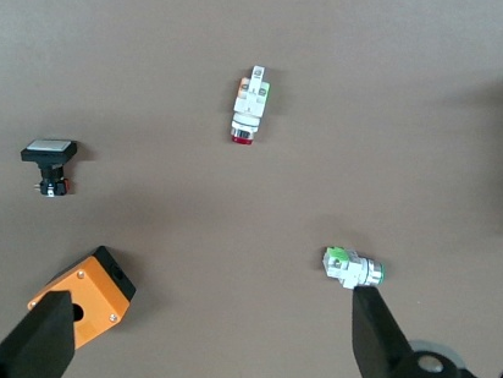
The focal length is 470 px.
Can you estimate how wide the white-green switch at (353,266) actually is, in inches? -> 1.4 inches
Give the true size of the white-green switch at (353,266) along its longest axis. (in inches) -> 2.7 inches
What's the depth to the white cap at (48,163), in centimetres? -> 50.2 centimetres
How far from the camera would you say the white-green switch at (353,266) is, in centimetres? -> 50.6 centimetres
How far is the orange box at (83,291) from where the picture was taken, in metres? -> 0.487 metres
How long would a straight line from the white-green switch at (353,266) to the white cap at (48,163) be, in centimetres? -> 34.4 centimetres
